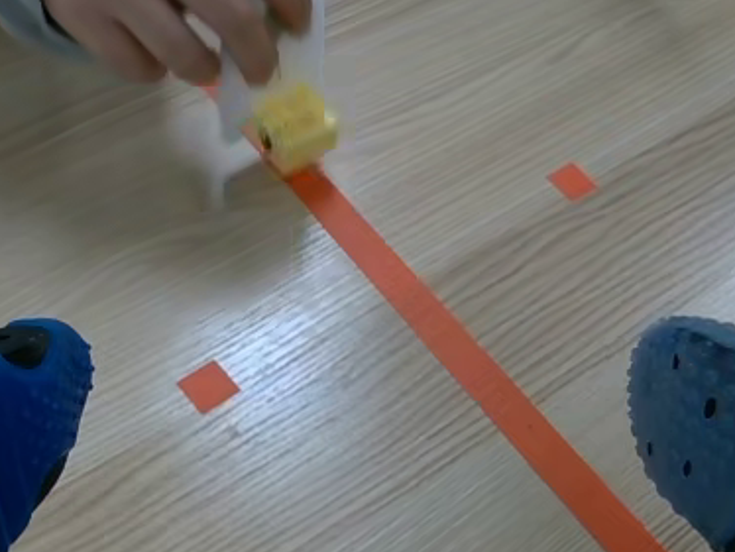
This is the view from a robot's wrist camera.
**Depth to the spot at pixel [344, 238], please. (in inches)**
15.1 inches

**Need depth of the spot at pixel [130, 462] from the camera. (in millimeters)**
313 millimeters

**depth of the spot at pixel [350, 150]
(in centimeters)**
41.4 centimeters

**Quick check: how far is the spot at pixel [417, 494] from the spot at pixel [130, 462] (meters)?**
0.120 meters

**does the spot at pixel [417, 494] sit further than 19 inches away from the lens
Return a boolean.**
false

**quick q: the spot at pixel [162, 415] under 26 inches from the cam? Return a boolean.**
true

